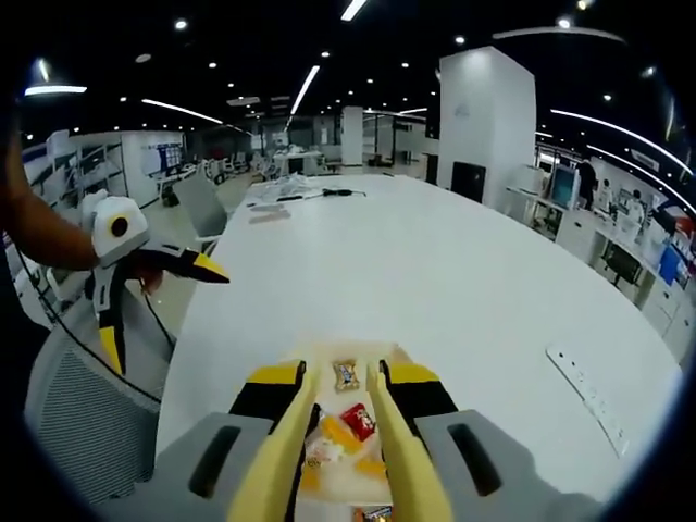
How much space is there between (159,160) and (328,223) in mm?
7263

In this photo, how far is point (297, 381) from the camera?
0.08 m

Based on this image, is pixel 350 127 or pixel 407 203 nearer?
pixel 407 203

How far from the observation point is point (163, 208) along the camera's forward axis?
15.061 feet

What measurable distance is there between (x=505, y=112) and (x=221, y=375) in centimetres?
324.2

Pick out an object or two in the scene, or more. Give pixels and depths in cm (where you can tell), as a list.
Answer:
- tray (326, 363): 27.7 cm
- red snack (358, 419): 19.7 cm
- chair (76, 435)
- flat socket strip (593, 397)

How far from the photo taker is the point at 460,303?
0.38m

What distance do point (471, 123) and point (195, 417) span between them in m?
3.28

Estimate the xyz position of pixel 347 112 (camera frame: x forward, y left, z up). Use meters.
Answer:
(5.388, -0.066, 4.148)

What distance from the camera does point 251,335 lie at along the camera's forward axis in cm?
32.2

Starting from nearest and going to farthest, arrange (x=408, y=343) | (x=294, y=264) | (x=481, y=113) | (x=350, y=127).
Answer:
(x=408, y=343) < (x=294, y=264) < (x=481, y=113) < (x=350, y=127)

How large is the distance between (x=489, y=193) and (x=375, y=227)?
2.36 metres

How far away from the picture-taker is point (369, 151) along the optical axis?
6038 mm

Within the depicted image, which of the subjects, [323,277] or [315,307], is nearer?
[315,307]

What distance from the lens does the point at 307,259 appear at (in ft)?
1.73

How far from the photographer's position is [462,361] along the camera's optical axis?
272 millimetres

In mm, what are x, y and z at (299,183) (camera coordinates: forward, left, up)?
(1173, 245, 428)

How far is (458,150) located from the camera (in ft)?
8.31
